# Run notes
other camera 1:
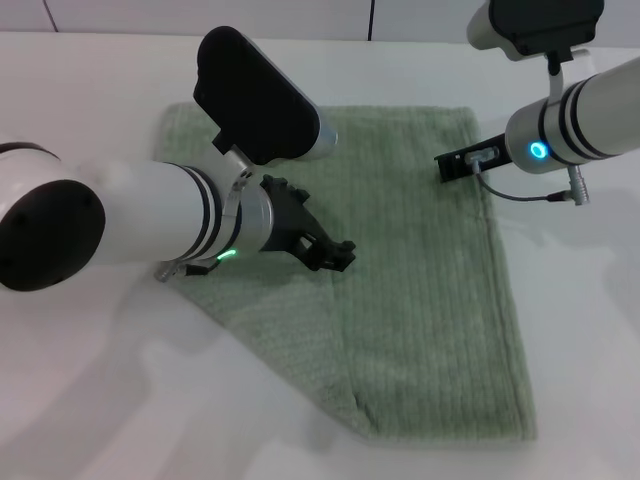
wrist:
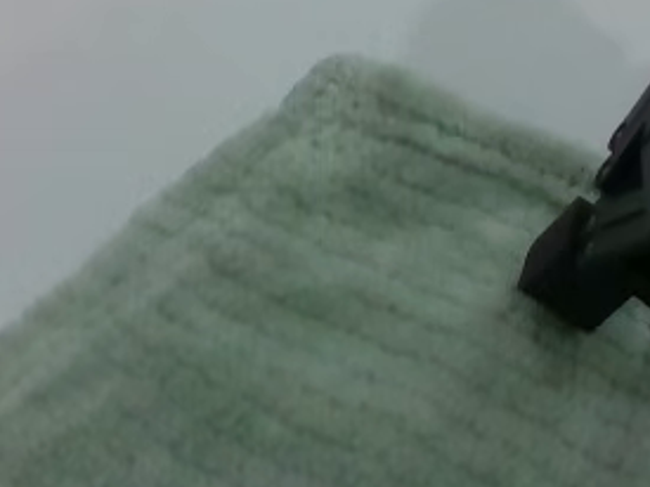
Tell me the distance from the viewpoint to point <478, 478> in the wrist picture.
27.8 centimetres
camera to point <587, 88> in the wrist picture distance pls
35.9 centimetres
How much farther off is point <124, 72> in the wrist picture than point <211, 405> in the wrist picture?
9.0 centimetres
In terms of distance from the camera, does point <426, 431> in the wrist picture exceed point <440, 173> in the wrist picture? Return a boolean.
false
